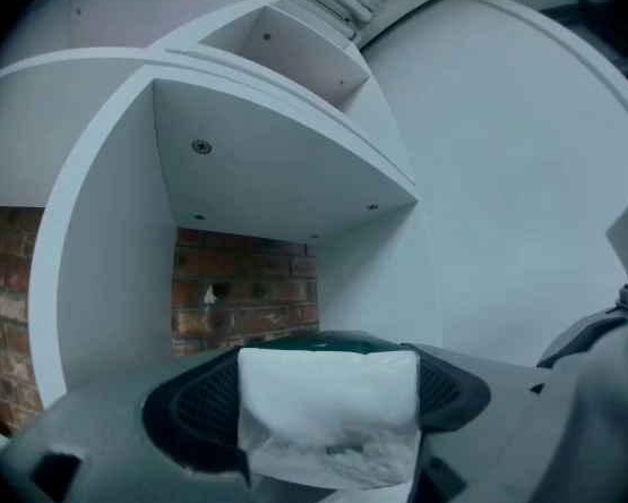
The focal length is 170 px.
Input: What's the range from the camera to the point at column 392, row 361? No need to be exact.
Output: Around 0.05 meters.
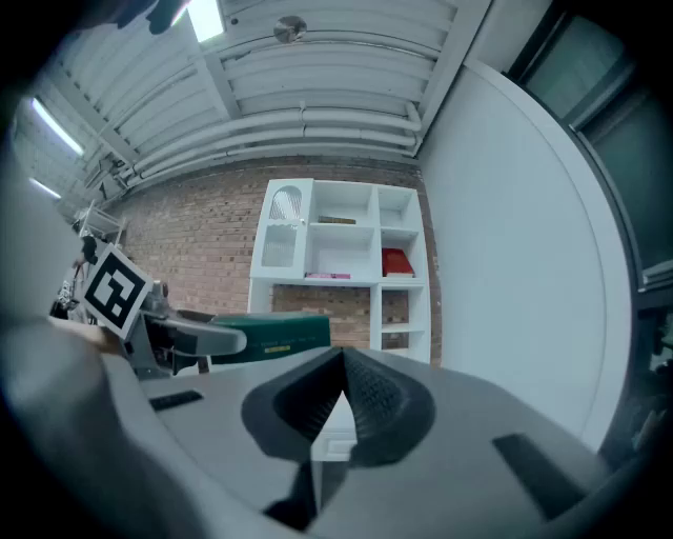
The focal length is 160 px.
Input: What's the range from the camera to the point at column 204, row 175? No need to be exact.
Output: Around 1.31 meters.
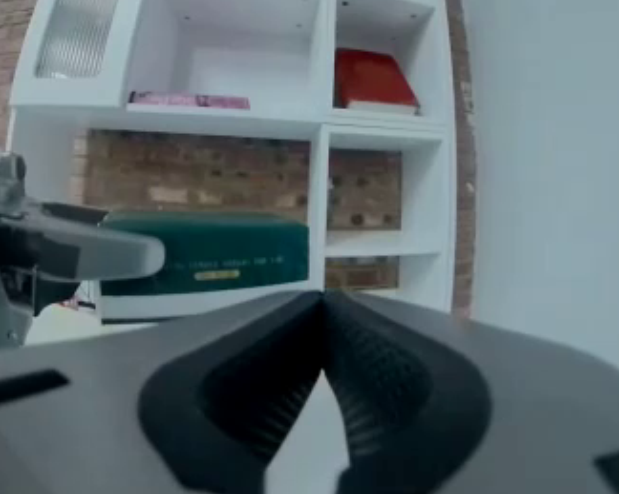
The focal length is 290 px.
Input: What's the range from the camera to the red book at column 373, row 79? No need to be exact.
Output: Around 0.61 meters.
